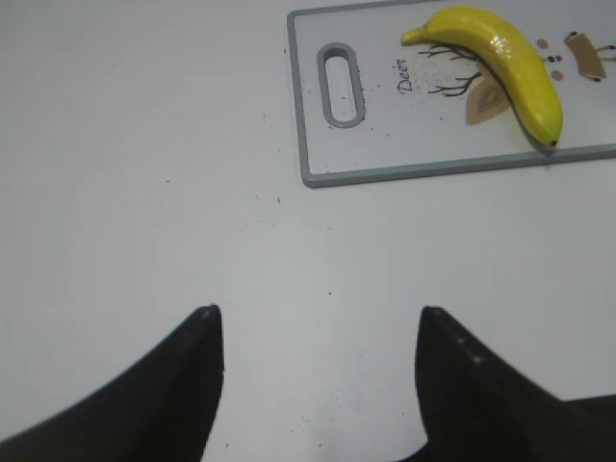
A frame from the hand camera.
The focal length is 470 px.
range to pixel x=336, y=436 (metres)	0.33
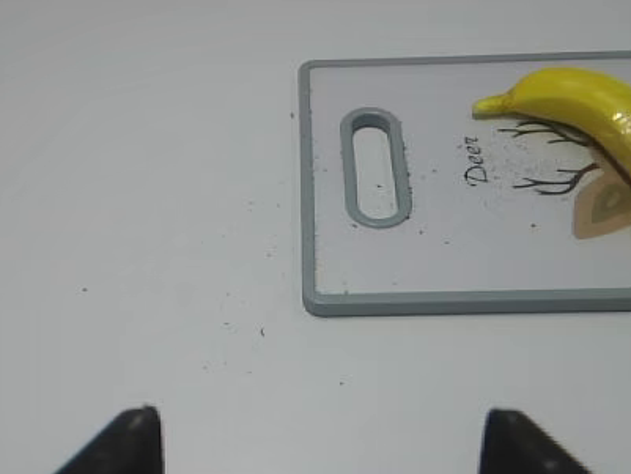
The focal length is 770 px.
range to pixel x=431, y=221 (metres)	0.46
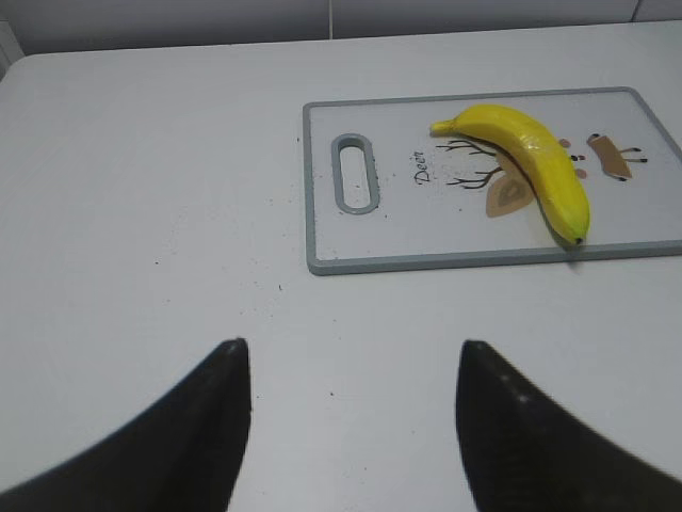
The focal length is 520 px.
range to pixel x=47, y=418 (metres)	0.35
